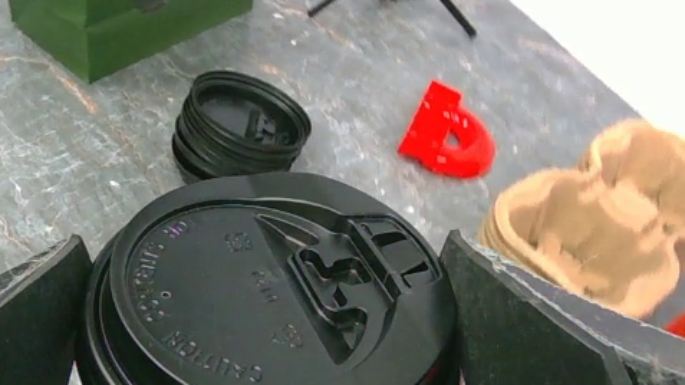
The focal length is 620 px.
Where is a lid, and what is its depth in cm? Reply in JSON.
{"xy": [272, 375], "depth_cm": 11.8}
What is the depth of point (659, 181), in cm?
47.7
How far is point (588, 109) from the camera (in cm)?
63.2
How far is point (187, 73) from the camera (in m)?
0.56
